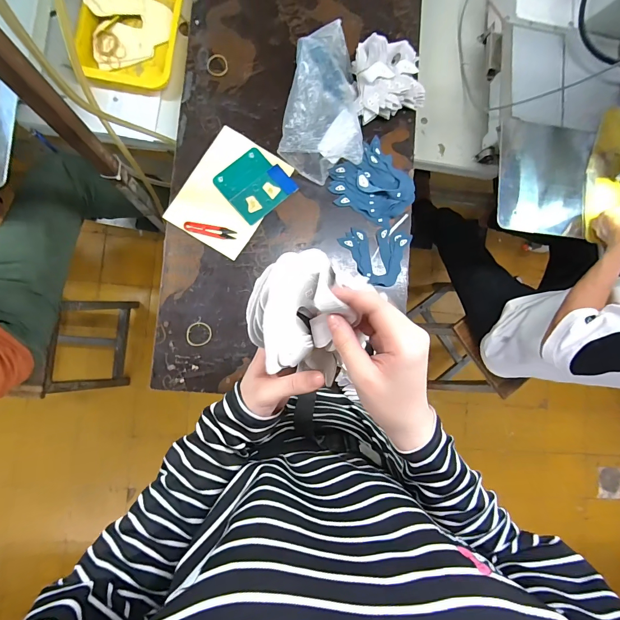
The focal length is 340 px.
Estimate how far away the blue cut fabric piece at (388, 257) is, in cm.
71.4
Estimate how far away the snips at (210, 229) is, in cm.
67.1
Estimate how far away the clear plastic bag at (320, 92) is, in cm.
67.6
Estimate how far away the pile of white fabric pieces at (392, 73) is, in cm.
69.3
